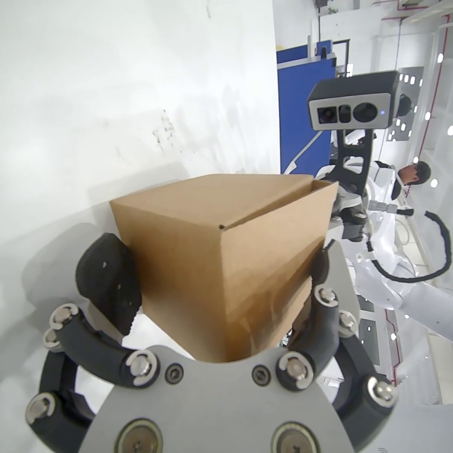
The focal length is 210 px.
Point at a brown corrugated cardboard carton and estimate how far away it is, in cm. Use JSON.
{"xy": [223, 249], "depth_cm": 6.7}
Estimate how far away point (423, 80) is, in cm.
510.1
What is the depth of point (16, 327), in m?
0.075
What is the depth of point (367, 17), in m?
4.748
